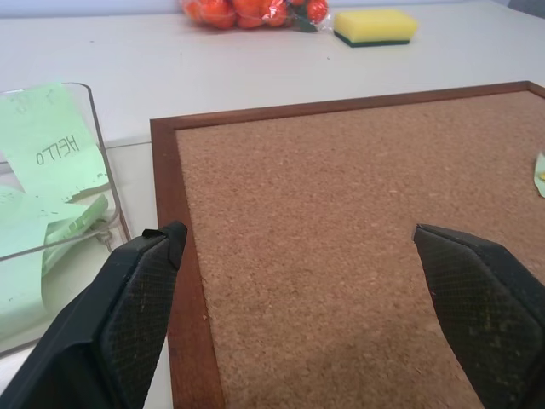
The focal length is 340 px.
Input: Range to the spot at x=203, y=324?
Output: 149 millimetres.
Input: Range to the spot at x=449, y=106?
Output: 337 millimetres.
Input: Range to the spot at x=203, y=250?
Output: 180 millimetres.
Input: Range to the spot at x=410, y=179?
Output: 238 millimetres.
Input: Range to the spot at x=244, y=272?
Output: 171 millimetres.
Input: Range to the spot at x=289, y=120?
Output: 295 millimetres.
